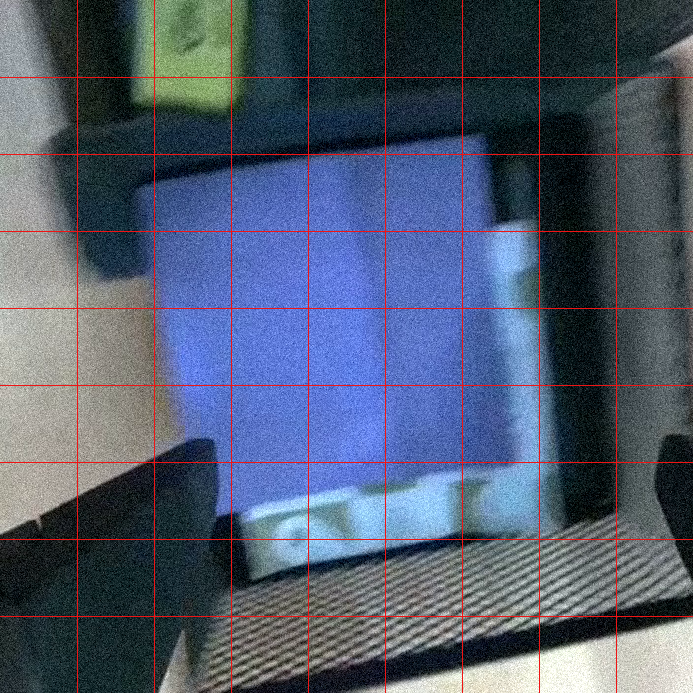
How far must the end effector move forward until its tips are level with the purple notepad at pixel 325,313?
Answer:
0.043 meters
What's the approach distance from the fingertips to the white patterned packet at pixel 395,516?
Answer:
0.048 meters
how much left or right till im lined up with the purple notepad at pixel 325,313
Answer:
0.024 meters to the left
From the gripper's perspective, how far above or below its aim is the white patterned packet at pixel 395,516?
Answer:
0.043 meters down
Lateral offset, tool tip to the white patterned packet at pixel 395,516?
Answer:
0.008 meters to the left
